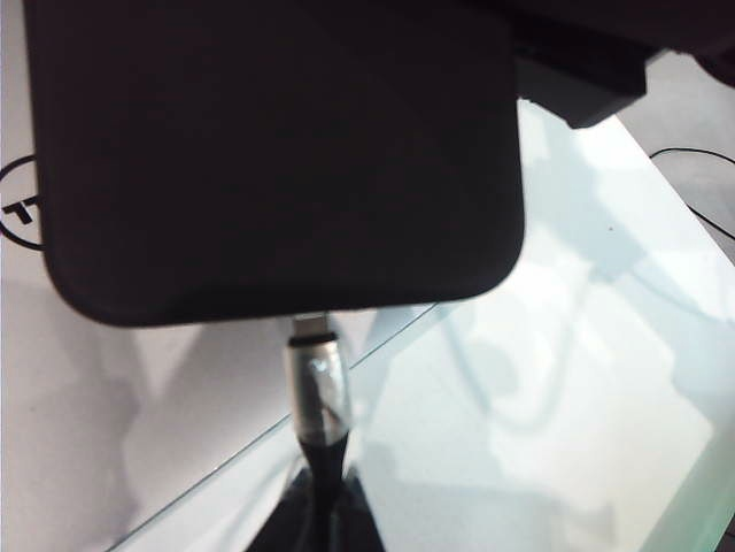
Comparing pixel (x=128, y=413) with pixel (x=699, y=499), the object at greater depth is pixel (x=699, y=499).
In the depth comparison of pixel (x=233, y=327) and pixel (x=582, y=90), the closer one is pixel (x=582, y=90).
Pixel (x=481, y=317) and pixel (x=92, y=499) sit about 18.5 centimetres from each other.
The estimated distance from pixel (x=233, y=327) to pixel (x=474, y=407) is 12.0 centimetres.
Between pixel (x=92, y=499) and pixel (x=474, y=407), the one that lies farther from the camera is pixel (x=474, y=407).
